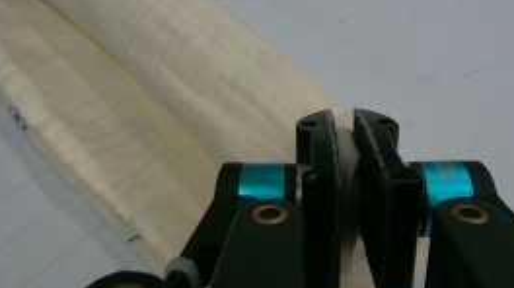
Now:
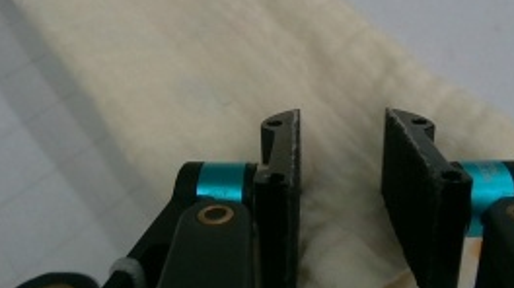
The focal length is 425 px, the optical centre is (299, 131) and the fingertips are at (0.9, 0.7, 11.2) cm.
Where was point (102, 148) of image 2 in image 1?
[97, 237]
